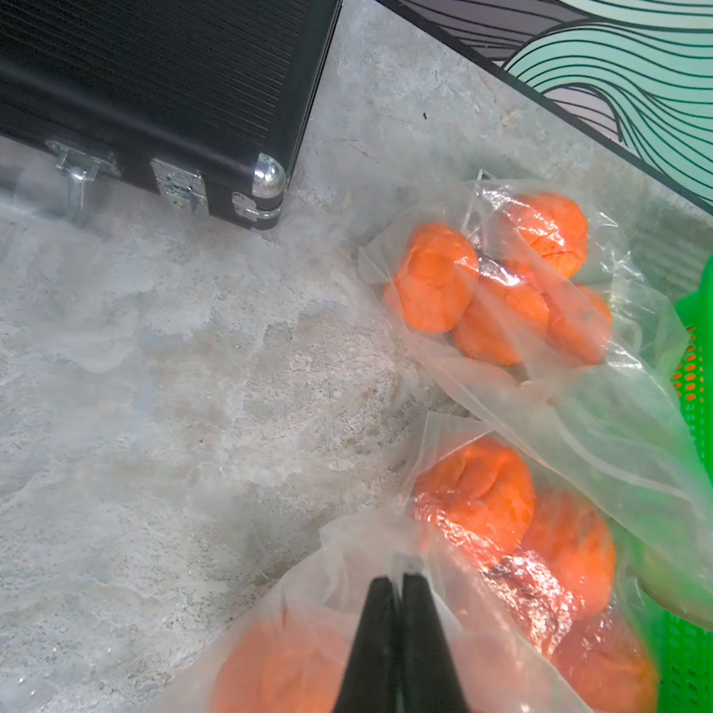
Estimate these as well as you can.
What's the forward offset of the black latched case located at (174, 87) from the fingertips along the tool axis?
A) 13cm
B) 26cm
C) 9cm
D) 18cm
D) 18cm
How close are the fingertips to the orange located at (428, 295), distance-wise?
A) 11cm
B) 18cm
B) 18cm
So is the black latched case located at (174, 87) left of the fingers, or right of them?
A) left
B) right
A) left
